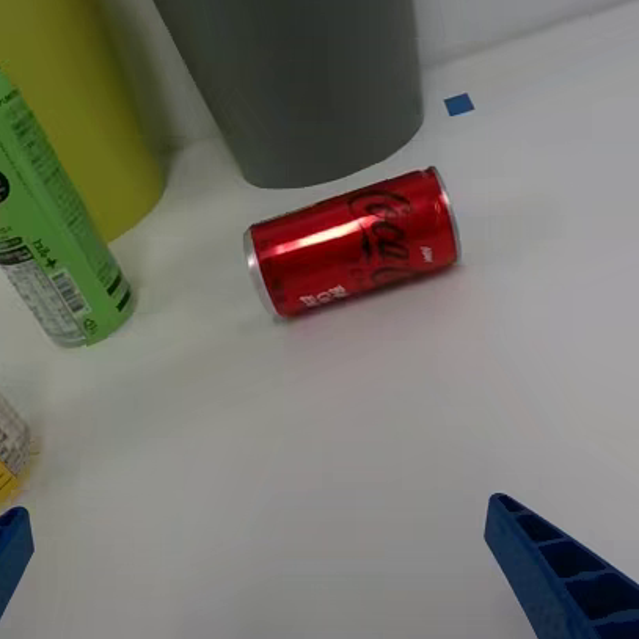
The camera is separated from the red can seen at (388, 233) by 30.3 centimeters.
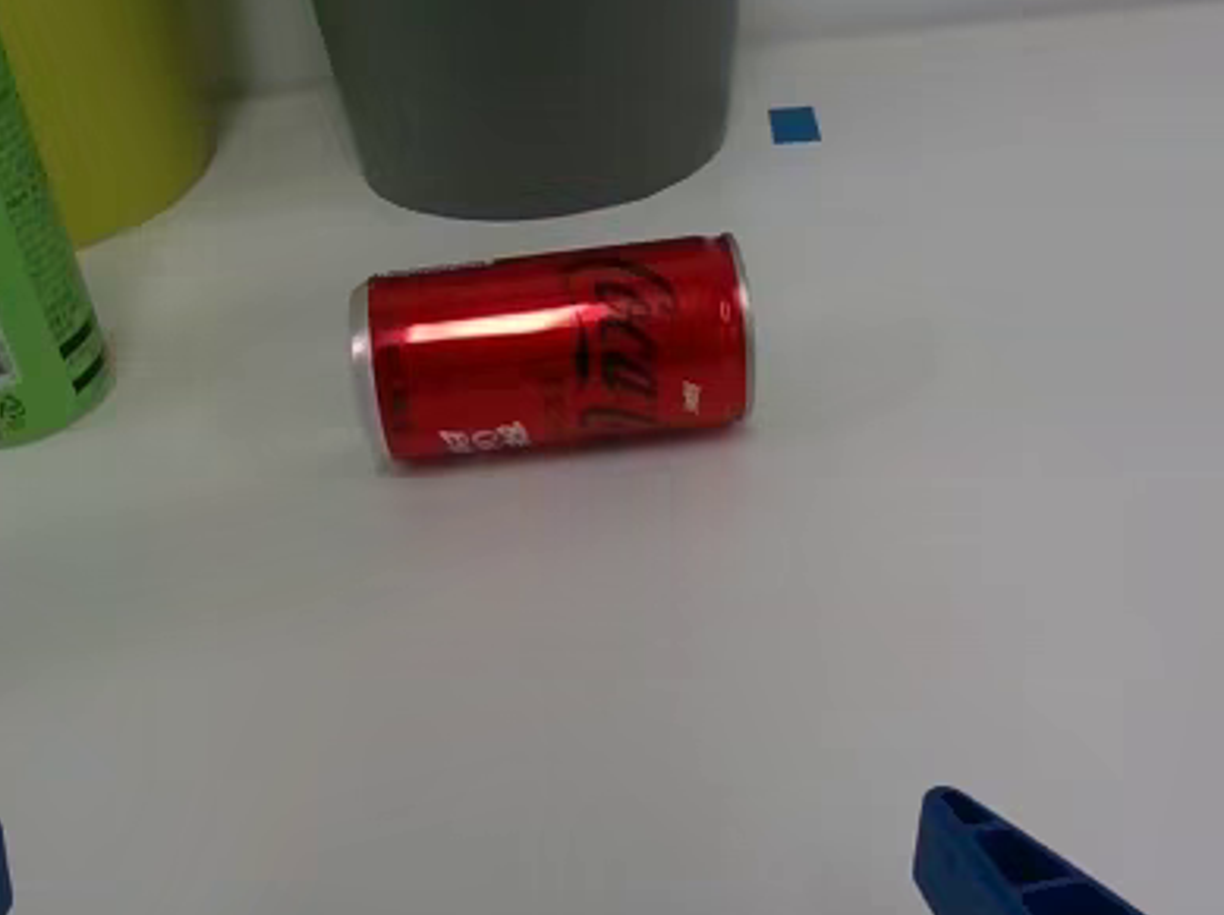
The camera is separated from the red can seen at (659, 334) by 31.9 centimeters.
